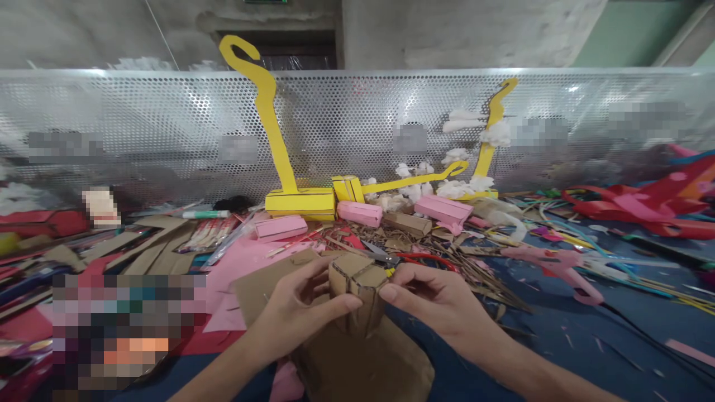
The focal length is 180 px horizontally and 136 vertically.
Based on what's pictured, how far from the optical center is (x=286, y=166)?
1.511 feet

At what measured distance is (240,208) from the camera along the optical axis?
1.915 feet

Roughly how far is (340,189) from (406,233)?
239mm

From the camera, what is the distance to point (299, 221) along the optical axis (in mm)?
467

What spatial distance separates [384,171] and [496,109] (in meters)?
0.367

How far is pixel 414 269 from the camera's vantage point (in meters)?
0.193

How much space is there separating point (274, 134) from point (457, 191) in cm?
54.3

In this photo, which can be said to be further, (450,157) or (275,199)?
(450,157)

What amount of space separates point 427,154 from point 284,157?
17.23 inches

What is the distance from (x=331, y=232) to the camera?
18.47 inches

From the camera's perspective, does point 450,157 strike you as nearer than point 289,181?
No

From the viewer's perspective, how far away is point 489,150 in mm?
526

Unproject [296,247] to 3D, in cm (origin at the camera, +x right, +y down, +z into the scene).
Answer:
(-12.7, 15.0, 42.2)

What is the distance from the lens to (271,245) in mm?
423

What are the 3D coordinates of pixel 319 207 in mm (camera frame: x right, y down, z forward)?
(-80, 24, 471)

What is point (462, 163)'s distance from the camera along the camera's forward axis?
1.815ft

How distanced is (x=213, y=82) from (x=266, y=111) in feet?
2.954

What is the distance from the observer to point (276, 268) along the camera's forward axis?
1.156 ft

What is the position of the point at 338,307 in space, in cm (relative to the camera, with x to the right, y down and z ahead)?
(-1.1, 14.2, 17.5)

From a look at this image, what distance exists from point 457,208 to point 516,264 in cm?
18.4
